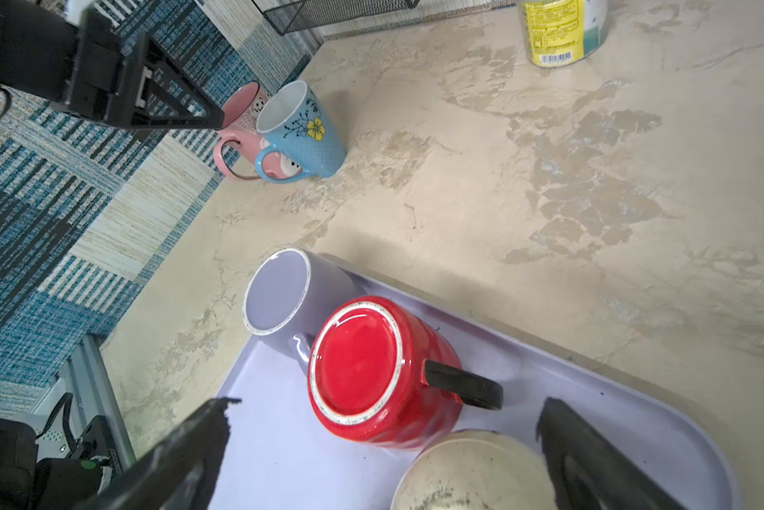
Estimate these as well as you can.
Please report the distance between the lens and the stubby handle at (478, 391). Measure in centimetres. 19.6 centimetres
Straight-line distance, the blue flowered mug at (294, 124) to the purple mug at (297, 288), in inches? 8.3 inches
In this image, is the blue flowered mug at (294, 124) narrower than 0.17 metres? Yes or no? Yes
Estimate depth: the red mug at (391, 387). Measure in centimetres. 18.4 centimetres
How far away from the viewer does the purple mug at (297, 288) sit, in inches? 10.3 inches
